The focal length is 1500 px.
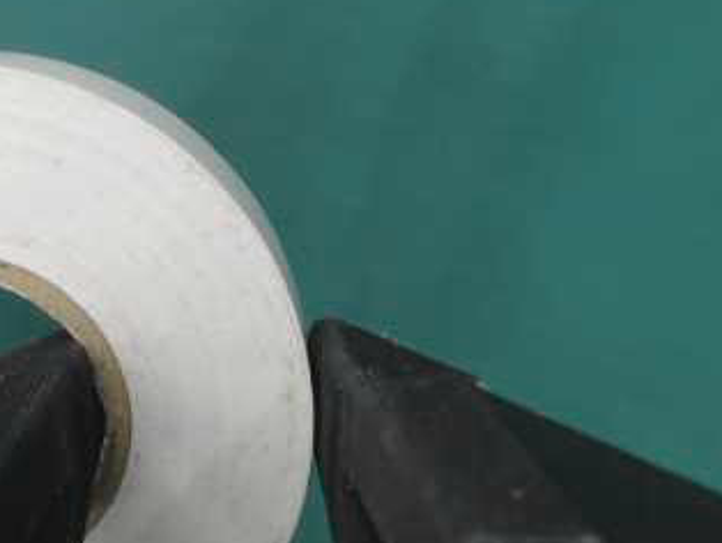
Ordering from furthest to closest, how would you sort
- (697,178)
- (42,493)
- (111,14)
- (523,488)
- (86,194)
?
(697,178) → (111,14) → (86,194) → (42,493) → (523,488)

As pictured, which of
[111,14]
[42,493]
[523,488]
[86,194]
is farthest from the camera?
[111,14]

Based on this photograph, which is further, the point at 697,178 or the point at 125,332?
the point at 697,178

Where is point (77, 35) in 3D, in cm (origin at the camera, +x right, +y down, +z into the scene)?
(-4.3, -3.6, 22.5)

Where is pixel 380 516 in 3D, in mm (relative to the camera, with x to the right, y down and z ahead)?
(2, 19, 118)

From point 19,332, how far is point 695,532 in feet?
0.46

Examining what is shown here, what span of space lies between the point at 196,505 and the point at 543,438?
0.05 m

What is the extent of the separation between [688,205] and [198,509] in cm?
12.2

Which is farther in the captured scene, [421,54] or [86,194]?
[421,54]

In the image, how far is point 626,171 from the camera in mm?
245

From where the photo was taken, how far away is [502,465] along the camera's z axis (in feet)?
0.35

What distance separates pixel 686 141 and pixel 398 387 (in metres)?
0.13

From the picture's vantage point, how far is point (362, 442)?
4.91 inches

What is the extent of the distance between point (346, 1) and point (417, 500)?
0.478ft

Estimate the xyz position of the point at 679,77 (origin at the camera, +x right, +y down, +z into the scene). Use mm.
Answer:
(51, -31, 250)

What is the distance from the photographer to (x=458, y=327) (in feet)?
0.76

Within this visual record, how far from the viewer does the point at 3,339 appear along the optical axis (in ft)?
0.70

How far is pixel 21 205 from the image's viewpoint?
0.14 m

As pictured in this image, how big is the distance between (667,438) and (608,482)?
0.14 m

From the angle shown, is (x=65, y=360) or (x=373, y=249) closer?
(x=65, y=360)

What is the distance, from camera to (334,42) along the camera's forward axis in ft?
0.77

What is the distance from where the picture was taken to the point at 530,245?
0.781 feet

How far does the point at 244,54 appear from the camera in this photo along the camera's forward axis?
0.759 feet
